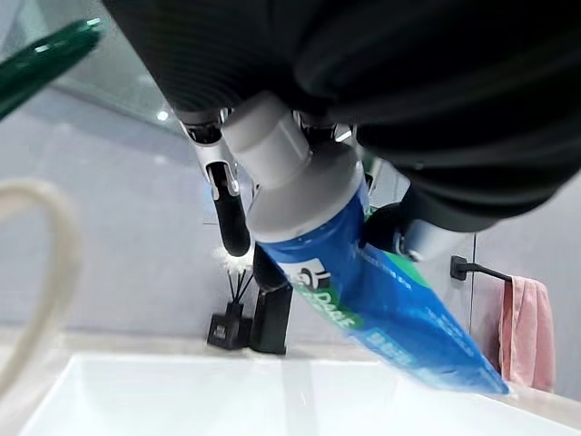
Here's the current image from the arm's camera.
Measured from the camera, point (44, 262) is 346 millimeters away.
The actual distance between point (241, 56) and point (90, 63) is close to 465 millimeters.
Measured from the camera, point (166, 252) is 413 millimeters away.
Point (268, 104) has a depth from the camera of 77 millimeters.
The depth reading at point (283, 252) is 104 millimeters.
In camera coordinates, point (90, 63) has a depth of 387 millimeters.
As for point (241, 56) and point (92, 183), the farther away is point (92, 183).
